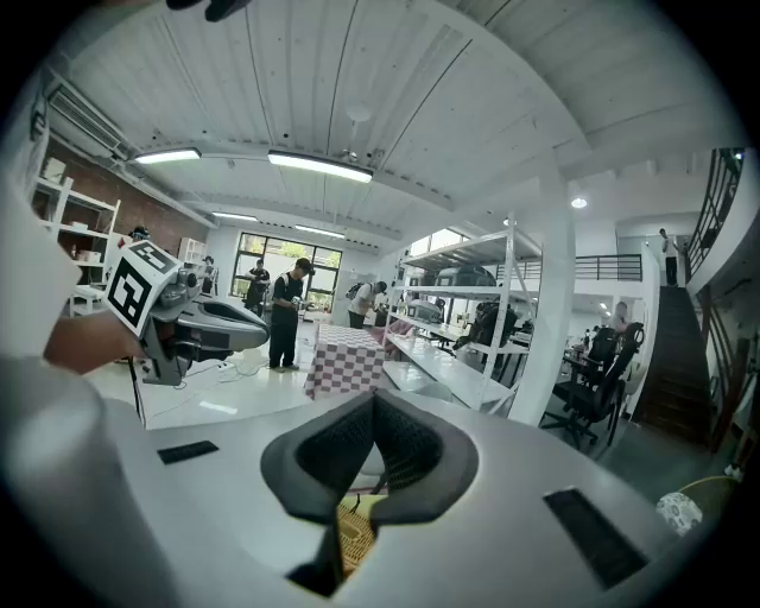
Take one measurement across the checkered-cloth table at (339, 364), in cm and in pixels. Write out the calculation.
Actual size: about 63.8 cm
Edges: (312, 359), (381, 372)
Size in the image = sqrt((381 - 312)^2 + (372 - 359)^2) = 70 px
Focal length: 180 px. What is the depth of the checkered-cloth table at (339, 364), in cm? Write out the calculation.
Distance = focal length * actual size / size in the image = 180 * 63.8 / 70 = 164.1 cm
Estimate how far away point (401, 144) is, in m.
1.564
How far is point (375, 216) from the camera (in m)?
3.603
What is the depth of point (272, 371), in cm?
209.3
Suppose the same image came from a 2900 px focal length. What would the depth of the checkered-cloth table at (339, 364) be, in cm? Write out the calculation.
Distance = focal length * actual size / size in the image = 2900 * 63.8 / 70 = 2643.1 cm
